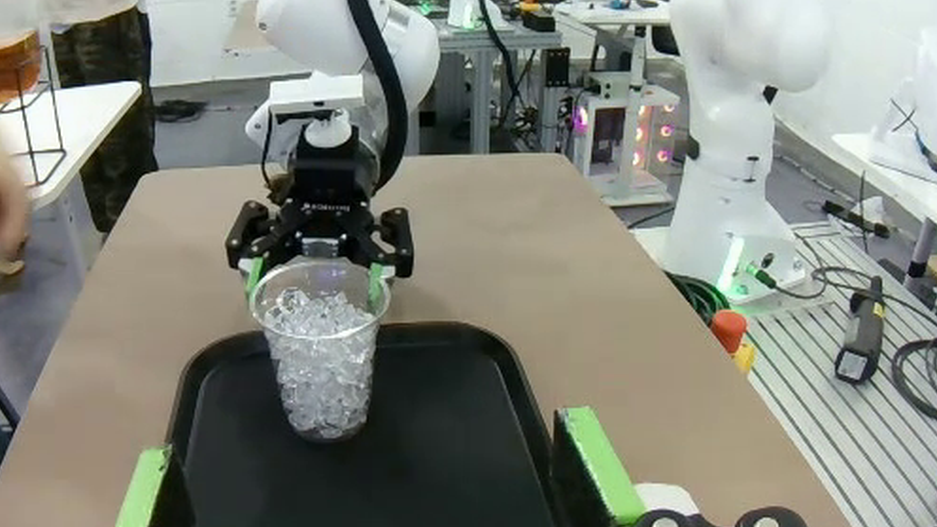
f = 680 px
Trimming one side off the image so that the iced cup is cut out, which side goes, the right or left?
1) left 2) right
1) left
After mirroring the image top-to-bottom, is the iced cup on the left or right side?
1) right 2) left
2) left
